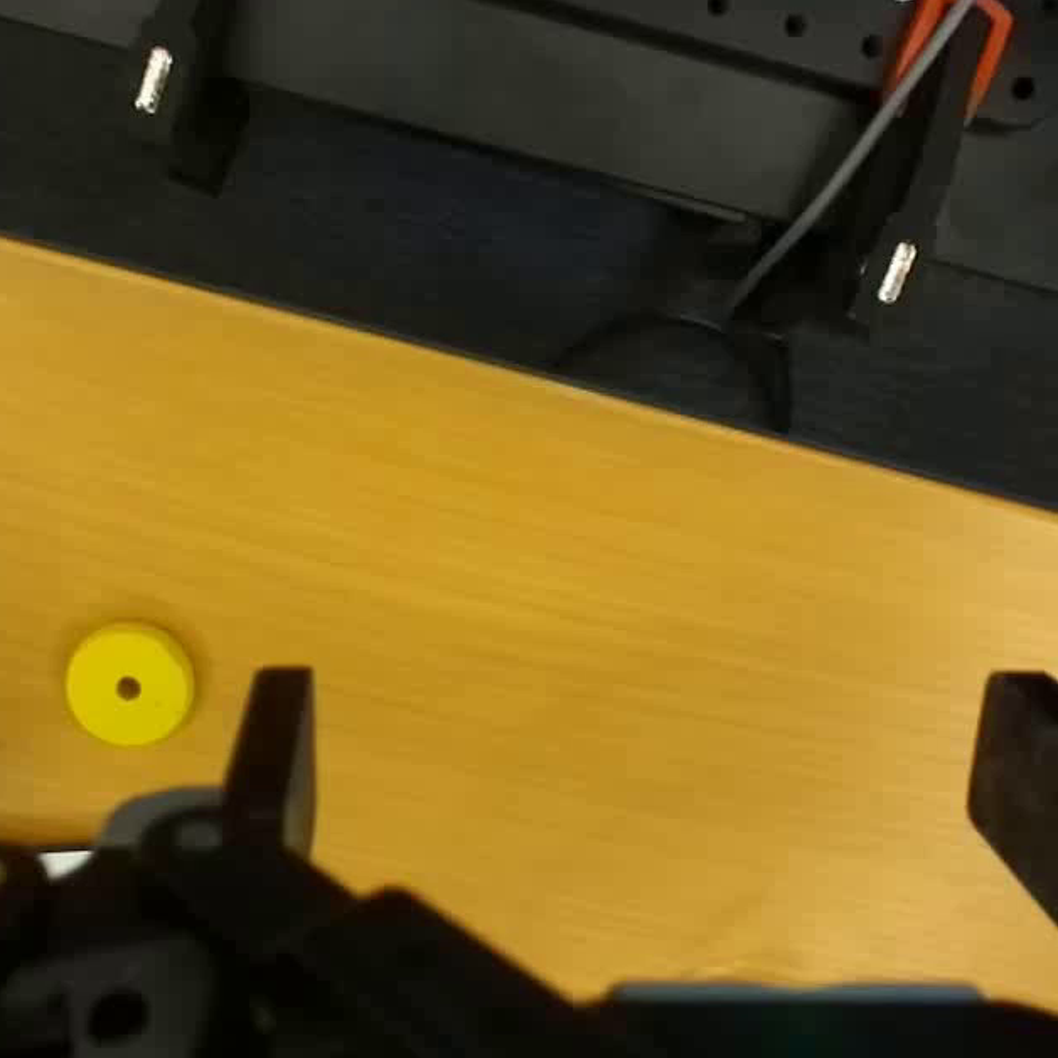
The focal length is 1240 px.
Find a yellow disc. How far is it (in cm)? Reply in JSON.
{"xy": [130, 673], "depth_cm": 36.5}
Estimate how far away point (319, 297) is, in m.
1.257
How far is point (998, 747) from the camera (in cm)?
15.3
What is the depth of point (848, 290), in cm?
37.1
